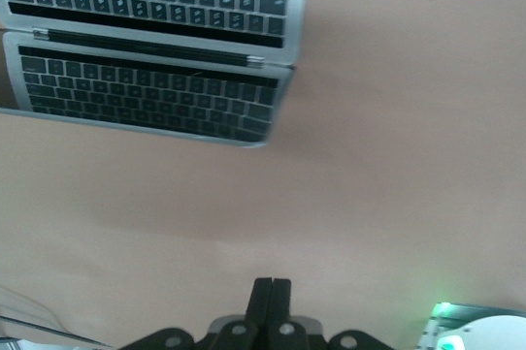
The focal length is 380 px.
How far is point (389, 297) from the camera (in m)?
0.55
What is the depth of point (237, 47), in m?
0.37
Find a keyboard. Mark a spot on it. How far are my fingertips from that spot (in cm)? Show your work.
Where the fingertips would meet: pixel (274, 301), depth: about 16.4 cm
Keyboard: pixel (217, 105), depth: about 31.7 cm
Forward = object depth - fingertip depth = 31.7 - 16.4 = 15.3 cm
Right of the fingertips: about -5.8 cm
Down from the fingertips: about -11.1 cm
Total distance = sqrt(forward^2 + right^2 + down^2) = sqrt(15.3^2 + (-5.8)^2 + (-11.1)^2) = 19.8 cm
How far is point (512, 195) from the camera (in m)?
0.44
